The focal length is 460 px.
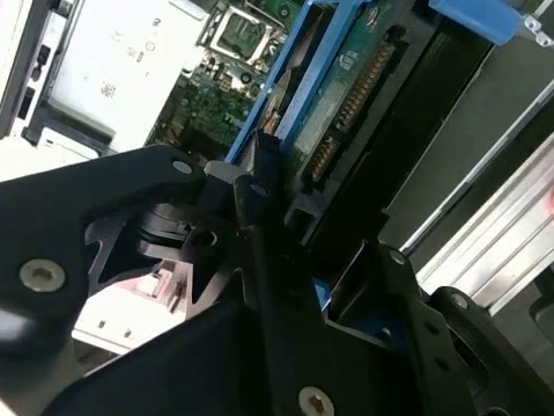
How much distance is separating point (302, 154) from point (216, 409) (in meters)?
0.080

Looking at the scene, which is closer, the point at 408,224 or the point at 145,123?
the point at 145,123

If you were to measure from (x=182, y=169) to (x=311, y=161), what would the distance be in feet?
0.112

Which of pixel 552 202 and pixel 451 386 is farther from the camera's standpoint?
pixel 552 202

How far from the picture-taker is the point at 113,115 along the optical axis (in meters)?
0.344

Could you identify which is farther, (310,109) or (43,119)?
(43,119)

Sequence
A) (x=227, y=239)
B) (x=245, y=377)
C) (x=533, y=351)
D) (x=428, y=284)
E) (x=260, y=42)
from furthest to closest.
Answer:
1. (x=533, y=351)
2. (x=428, y=284)
3. (x=260, y=42)
4. (x=227, y=239)
5. (x=245, y=377)

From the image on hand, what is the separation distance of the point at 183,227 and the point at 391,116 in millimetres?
58

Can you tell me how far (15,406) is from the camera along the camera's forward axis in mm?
59

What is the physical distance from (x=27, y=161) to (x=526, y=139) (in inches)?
20.57

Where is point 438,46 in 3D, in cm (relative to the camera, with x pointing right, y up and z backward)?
(3.8, 3.8, -10.7)

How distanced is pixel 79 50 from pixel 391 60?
276 millimetres

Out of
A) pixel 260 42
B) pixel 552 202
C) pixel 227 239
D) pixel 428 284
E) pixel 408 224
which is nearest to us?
pixel 227 239

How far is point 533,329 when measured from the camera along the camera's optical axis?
1889mm

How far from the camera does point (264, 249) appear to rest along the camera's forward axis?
91 mm

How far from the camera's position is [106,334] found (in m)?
0.687

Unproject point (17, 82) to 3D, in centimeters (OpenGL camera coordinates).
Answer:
(-18.0, 8.7, -31.5)

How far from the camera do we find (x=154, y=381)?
6.4cm

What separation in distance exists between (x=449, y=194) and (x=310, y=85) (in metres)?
0.265

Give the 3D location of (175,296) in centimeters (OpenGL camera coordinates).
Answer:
(-13.7, -11.8, -61.7)

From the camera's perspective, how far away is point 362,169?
11.8 cm

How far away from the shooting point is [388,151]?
0.117 meters

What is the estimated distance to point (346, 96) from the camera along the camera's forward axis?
11.7cm
